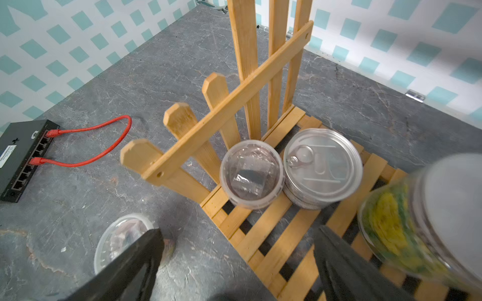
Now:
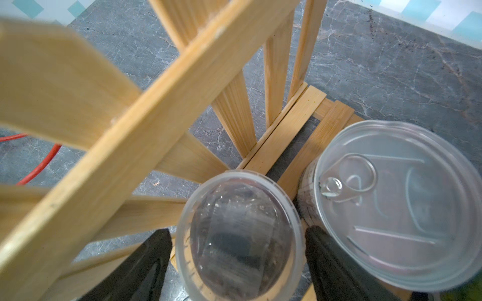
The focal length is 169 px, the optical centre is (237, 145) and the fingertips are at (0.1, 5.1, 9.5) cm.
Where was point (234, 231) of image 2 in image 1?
[250, 169]
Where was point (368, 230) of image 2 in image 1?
[309, 179]
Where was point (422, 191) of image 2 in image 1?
[334, 161]
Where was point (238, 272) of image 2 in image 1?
[252, 186]
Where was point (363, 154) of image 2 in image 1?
[308, 144]
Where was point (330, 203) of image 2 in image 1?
[291, 168]
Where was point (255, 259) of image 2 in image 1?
[260, 180]
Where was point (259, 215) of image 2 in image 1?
[263, 162]
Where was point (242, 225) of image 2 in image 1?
[254, 166]
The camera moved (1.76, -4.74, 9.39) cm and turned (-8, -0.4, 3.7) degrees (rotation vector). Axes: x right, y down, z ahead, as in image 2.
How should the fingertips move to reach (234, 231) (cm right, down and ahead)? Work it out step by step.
In image 1: (250, 169)
Lens distortion: small
Corrected for the turn = (250, 169) rotated by (8, 0.4, -3.7) degrees = (252, 144)
Shift in y = 144 - 231 = -87 px
Pixels from centre = 144 - 145 = -1 px
Depth = (focal length * move down - pixels from centre * move ahead) / shift = (169 * (-4.74) - (-1) * 9.39) / (-87) = (-801.06 - (-9.39)) / (-87) = -791.67 / (-87) = 9.1 cm
Right of the camera ~ -0.2 cm
Down from the camera ~ 4.3 cm
Offset = (right, down, depth) - fingertips = (-0.2, 4.3, 9.1) - (0.1, 5.1, 9.5) = (-0.3, -0.8, -0.4) cm
Would closing now pinch that exact spot? yes
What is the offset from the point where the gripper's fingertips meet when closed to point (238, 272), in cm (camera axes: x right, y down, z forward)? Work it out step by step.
In image 1: (252, 186)
Lens distortion: small
Corrected for the turn = (252, 186) rotated by (8, 0.4, -3.7) degrees = (255, 161)
Shift in y = 161 - 272 = -111 px
Pixels from centre = 161 - 145 = 16 px
Depth = (focal length * move down - pixels from centre * move ahead) / shift = (169 * (-4.74) - 16 * 9.39) / (-111) = (-801.06 - 150.24) / (-111) = -951.3 / (-111) = 8.6 cm
Right of the camera ~ 0.1 cm
Down from the camera ~ 6.0 cm
Offset = (right, down, depth) - fingertips = (0.1, 6.0, 8.6) - (0.1, 5.1, 9.5) = (0.0, 0.9, -0.9) cm
Would closing now pinch that exact spot? yes
